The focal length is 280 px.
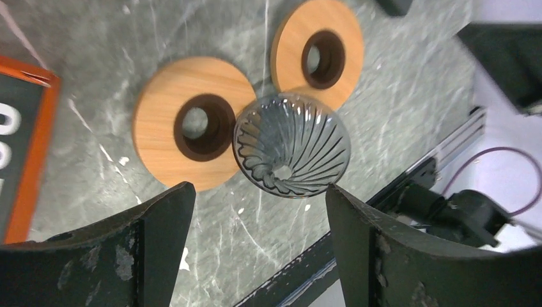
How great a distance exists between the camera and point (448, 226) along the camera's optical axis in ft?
1.355

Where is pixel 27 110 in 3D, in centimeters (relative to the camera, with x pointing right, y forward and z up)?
(-13.9, 15.7, 2.5)

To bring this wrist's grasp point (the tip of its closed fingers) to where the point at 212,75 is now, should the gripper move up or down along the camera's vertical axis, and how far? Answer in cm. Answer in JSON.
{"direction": "up", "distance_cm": 8.5}

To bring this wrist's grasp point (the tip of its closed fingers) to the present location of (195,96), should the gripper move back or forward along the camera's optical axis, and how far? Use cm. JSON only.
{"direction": "forward", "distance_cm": 8.4}

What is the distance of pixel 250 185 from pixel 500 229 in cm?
36.4

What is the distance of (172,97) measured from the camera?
22.3 cm

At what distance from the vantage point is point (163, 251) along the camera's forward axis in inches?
4.23

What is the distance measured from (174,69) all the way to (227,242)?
0.212 m

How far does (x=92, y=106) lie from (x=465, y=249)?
0.249 m

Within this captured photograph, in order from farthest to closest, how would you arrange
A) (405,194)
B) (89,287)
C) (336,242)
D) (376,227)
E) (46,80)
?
(405,194) → (46,80) → (336,242) → (376,227) → (89,287)

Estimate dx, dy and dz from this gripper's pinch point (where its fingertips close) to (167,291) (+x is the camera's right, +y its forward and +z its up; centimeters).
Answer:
(-3.6, -3.8, -3.8)

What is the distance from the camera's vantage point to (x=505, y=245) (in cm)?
38.2

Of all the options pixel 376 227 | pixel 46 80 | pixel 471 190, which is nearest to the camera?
pixel 376 227

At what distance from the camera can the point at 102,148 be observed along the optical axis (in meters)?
0.231

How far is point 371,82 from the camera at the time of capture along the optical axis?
38.1cm

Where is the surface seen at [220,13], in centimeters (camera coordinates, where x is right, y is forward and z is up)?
(-4.5, 24.6, 12.7)

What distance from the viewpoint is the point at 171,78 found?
0.714 ft

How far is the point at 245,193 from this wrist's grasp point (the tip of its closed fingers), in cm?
18.0

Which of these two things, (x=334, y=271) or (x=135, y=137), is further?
(x=334, y=271)

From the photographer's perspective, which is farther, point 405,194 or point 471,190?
point 405,194

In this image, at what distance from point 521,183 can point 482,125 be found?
15.6 cm

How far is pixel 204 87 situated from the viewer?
234mm

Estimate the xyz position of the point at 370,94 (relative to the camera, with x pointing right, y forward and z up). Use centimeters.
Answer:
(14.1, 38.8, 8.5)

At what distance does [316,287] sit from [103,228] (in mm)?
446

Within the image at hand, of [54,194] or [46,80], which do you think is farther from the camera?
[54,194]

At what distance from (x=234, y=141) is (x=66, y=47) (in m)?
0.142

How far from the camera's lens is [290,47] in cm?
26.6
